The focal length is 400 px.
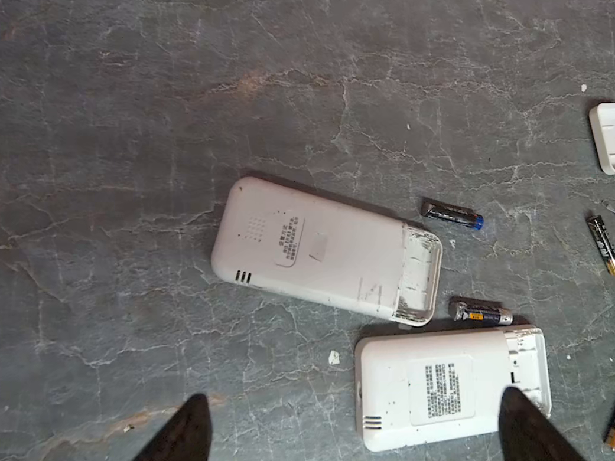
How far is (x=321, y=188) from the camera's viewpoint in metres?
0.247

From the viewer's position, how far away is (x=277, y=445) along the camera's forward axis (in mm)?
229

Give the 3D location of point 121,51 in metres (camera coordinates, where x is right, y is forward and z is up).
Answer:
(-0.105, 0.233, 0.097)

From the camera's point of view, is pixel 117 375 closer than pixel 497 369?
Yes

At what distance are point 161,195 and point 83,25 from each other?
0.101 metres

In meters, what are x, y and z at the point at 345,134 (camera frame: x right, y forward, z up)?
(0.026, 0.254, 0.059)

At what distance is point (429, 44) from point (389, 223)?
5.33 inches

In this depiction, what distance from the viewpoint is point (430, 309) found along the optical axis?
24.2cm

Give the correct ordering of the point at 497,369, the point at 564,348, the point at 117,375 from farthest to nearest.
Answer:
the point at 564,348, the point at 497,369, the point at 117,375

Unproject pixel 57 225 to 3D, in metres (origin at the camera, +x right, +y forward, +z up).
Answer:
(-0.124, 0.220, 0.004)

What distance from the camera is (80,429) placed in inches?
8.41

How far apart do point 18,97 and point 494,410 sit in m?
0.309

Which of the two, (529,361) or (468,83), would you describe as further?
(468,83)

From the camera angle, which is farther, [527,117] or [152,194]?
[527,117]

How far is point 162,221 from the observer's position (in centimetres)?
22.9

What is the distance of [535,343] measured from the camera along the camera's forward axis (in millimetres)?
250

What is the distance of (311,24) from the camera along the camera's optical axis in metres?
0.257

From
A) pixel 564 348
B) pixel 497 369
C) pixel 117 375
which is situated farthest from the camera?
pixel 564 348

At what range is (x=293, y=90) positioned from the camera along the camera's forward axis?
0.821 ft

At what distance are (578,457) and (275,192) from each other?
179 millimetres

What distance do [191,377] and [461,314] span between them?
0.159 m

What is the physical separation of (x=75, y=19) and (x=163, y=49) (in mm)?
47

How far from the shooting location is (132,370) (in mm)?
220
